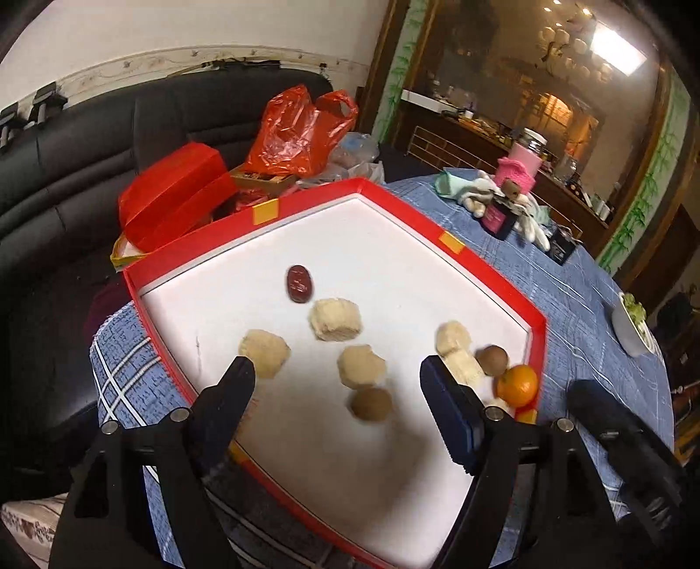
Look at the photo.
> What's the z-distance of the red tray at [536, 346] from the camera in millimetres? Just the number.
201
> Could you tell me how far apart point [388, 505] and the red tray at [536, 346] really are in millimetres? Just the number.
196
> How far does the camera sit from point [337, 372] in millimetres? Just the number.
158
